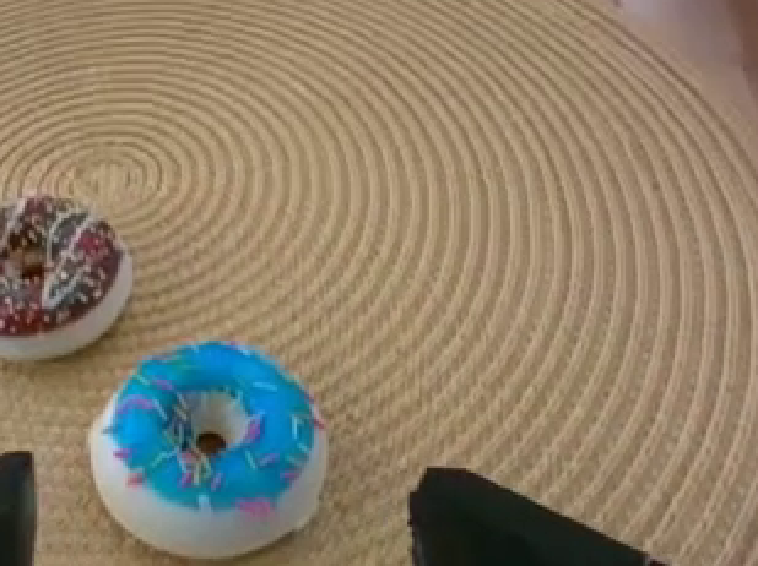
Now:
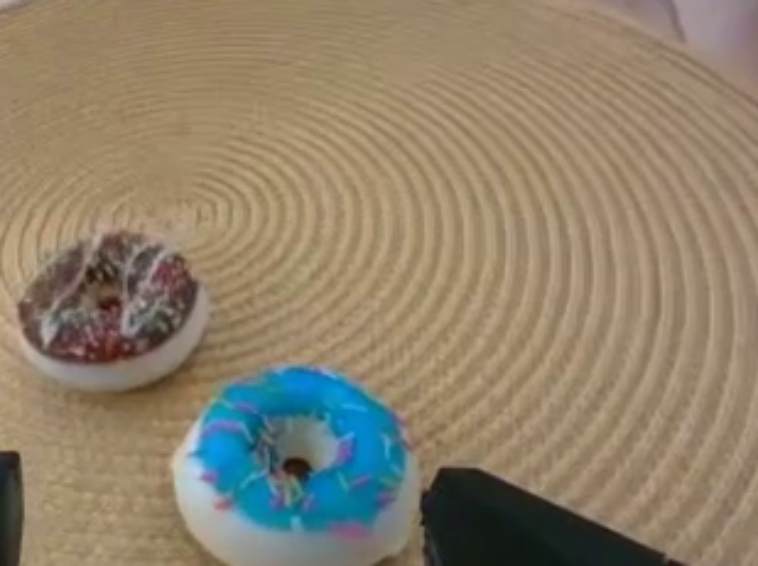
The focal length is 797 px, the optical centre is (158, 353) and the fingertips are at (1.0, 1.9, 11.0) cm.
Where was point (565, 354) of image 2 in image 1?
[476, 328]
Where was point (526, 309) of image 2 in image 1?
[442, 283]
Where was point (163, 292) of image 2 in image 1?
[85, 263]
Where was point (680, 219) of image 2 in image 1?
[596, 192]
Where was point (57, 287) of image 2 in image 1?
out of view
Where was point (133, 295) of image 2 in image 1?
[56, 264]
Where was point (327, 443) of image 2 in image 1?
[238, 421]
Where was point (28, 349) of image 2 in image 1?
out of view
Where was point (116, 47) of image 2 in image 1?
out of view
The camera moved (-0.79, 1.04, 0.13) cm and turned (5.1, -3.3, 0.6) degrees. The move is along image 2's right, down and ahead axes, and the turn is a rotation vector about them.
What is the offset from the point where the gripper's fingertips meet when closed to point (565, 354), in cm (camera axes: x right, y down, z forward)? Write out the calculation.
Match in image 1: (476, 328)
Lens distortion: small
Without the rotation = (476, 328) rotated by (-5.1, 3.3, -0.6) degrees = (531, 396)
Disparity in y = 396 - 354 = 42 px
Pixels from centre = 396 - 353 = 43 px
Depth = (focal length * move down - pixels from centre * move ahead) / disparity = (797 * 1.04 - 43 * 0.13) / 42 = (828.88 - 5.59) / 42 = 823.29 / 42 = 19.6 cm
Right of the camera = (x - centre x) * depth / focal length = (565 - 158) * 19.6 / 797 = 10.0 cm
Down from the camera = (y - centre y) * depth / focal length = (354 - 353) * 19.6 / 797 = 0.0 cm
From the fingertips = (right, down, depth) - fingertips = (10.0, 0.0, 19.6) - (1.0, 1.9, 11.0) = (9.0, -1.9, 8.6) cm
Between the fingers? no
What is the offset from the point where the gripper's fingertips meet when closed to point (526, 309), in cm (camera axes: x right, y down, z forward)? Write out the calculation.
Match in image 1: (442, 283)
Lens distortion: small
Without the rotation = (442, 283) rotated by (-5.1, 3.3, -0.6) degrees = (493, 350)
Disparity in y = 350 - 309 = 41 px
Pixels from centre = 350 - 353 = -3 px
Depth = (focal length * move down - pixels from centre * move ahead) / disparity = (797 * 1.04 - (-3) * 0.13) / 41 = (828.88 - (-0.39)) / 41 = 829.27 / 41 = 20.2 cm
Right of the camera = (x - centre x) * depth / focal length = (526 - 158) * 20.2 / 797 = 9.3 cm
Down from the camera = (y - centre y) * depth / focal length = (309 - 353) * 20.2 / 797 = -1.1 cm
From the fingertips = (right, down, depth) - fingertips = (9.3, -1.1, 20.2) - (1.0, 1.9, 11.0) = (8.3, -3.0, 9.2) cm
Between the fingers? no
